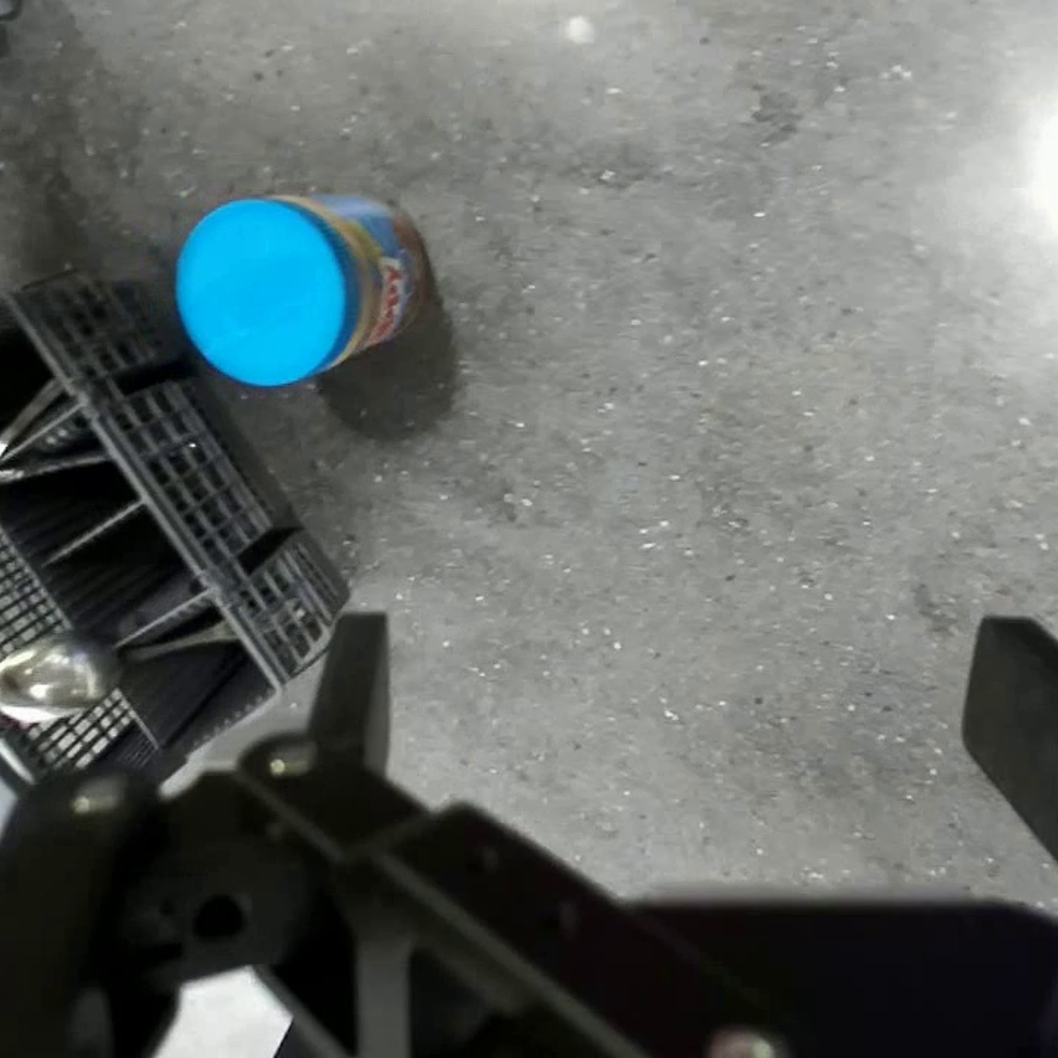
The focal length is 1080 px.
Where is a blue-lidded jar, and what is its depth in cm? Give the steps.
Pixel: (265, 291)
Opposite edges: (294, 195), (313, 378)
Size in the image = √((313 - 294)² + (378 - 195)²) = 184 px
Physical size ≈ 7.0 cm
Depth = focal length · physical size / size in the image = 1080 · 7.0 / 184 = 41.1 cm
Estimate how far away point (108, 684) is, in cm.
49.8
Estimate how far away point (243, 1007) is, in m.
0.70
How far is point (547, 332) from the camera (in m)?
0.54
